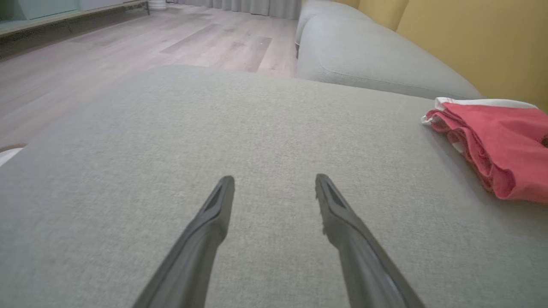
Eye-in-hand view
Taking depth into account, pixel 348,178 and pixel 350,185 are 0.9 cm apart.
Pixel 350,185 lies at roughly 20.7 cm from the camera.
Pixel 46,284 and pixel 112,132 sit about 16.3 cm from each other.
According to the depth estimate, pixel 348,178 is 21.3 cm from the camera.
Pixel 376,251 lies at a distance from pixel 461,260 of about 16.9 cm.
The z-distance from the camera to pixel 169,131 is 24.4 cm.
